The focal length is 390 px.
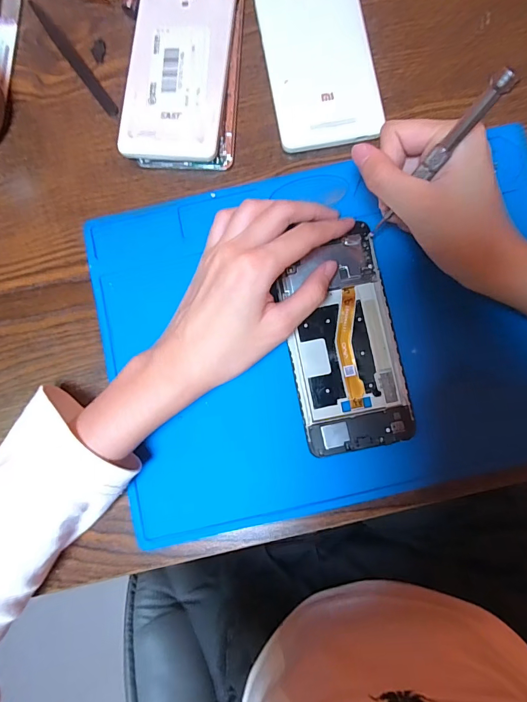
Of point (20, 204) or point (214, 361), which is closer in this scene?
point (214, 361)

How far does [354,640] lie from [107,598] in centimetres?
28.0

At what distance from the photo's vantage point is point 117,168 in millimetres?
285

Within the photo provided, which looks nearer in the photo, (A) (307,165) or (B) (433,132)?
(B) (433,132)

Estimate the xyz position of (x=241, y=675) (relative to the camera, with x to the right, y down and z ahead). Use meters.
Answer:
(-0.021, 0.328, 0.411)

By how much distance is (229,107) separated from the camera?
0.28 meters

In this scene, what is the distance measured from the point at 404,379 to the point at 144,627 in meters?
0.43

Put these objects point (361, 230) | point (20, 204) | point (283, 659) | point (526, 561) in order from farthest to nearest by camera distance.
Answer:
point (526, 561), point (283, 659), point (20, 204), point (361, 230)

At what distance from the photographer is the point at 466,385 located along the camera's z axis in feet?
0.83

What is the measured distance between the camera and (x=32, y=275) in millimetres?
286

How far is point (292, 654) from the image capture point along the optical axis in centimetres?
36.9

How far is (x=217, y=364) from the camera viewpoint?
22.8 centimetres

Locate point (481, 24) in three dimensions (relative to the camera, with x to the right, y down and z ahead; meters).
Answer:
(0.164, -0.246, 0.269)

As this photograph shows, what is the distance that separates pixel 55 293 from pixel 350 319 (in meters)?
0.21

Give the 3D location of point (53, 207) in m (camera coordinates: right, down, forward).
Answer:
(-0.154, -0.107, 0.289)

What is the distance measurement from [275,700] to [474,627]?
0.614 ft

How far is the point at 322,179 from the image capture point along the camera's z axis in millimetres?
271

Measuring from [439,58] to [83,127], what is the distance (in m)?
0.27

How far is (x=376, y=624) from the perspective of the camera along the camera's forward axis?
34.3 centimetres

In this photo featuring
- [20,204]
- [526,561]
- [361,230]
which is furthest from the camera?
[526,561]

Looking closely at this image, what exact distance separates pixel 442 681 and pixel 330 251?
1.150ft

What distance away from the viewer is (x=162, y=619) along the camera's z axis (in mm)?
472

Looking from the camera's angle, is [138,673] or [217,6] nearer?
[217,6]
